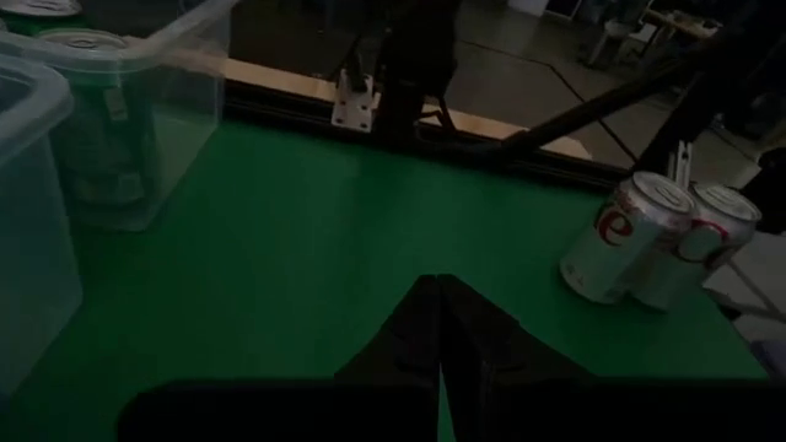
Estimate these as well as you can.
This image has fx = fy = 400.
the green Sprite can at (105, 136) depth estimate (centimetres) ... 26.0
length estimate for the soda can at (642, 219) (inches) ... 5.0
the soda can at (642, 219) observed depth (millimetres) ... 325
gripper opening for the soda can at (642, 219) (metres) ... 0.053
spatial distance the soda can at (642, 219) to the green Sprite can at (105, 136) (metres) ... 0.404
